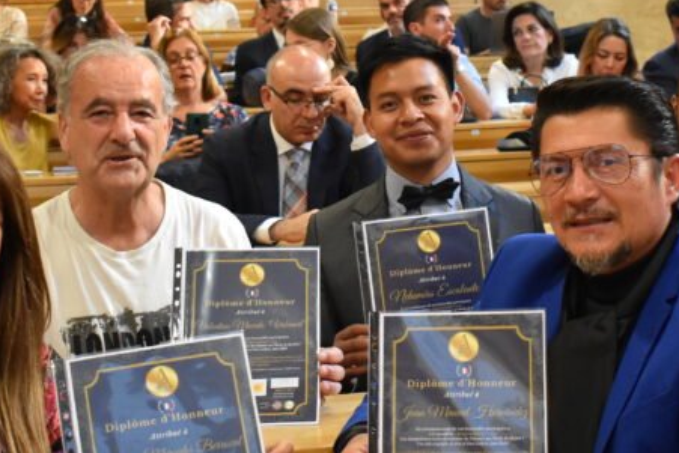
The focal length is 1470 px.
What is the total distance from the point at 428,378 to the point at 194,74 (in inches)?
153

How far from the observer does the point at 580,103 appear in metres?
2.17

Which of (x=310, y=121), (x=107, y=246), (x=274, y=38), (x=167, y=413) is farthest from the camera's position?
(x=274, y=38)

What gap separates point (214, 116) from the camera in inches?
223

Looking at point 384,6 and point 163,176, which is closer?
point 163,176

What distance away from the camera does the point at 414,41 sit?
3353 mm

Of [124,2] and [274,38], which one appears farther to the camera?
[124,2]

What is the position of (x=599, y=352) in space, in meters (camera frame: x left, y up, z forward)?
(-0.38, -0.18, 2.11)

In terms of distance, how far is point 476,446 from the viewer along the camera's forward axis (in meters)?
2.05

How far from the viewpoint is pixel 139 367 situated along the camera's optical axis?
6.34 feet

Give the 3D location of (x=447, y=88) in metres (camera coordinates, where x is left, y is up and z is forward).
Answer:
(-0.25, 0.31, 3.32)

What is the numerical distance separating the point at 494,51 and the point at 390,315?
8.03 metres

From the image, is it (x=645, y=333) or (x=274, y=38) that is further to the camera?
(x=274, y=38)

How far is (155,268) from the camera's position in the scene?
9.70 ft

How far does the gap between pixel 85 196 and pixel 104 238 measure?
0.09 meters

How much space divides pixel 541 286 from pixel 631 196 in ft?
0.74

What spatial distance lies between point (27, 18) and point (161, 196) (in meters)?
9.78

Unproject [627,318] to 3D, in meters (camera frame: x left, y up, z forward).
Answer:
(-0.42, -0.13, 2.13)

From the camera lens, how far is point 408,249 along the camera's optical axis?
2.74 meters

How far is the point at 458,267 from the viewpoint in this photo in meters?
2.76

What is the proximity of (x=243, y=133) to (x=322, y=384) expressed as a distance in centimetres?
169

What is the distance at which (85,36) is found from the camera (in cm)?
753

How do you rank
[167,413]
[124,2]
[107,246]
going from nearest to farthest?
[167,413], [107,246], [124,2]
